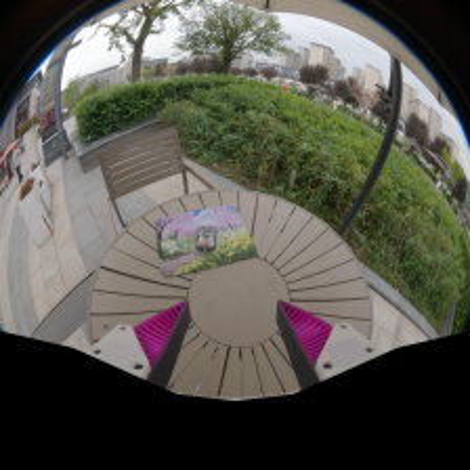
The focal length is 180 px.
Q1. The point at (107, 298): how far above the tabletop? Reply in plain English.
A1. Its height is 0 mm.

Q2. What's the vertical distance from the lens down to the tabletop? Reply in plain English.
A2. The camera is at 424 mm.

